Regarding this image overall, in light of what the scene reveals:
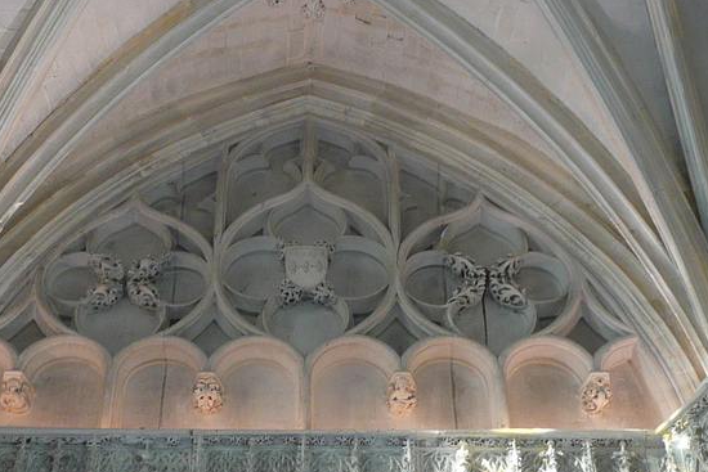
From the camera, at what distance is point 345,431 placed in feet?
29.7

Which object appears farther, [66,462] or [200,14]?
[200,14]

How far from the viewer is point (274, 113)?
1201cm

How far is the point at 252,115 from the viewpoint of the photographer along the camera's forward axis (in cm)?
1190

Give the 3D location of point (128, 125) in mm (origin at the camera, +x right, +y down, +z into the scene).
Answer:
(-2009, -979, 11514)

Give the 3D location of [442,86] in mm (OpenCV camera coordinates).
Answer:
(791, -1336, 11797)

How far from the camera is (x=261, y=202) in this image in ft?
37.6

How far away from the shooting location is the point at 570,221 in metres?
11.0

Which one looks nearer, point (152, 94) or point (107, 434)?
point (107, 434)

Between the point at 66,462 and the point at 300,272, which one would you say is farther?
the point at 300,272

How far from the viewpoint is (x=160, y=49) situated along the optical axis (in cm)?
1094

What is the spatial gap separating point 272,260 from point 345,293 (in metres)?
0.73

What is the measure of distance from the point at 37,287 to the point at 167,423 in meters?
1.74

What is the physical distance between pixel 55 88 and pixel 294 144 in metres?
2.48

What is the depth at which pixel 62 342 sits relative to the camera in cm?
1020

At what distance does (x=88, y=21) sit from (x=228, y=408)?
336cm

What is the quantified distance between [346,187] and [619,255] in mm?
2626

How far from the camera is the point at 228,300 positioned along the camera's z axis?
1061 cm

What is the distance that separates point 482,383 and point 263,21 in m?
3.89

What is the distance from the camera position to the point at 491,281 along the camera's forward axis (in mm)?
10821

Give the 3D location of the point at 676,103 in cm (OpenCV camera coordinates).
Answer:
(243, -99, 993)
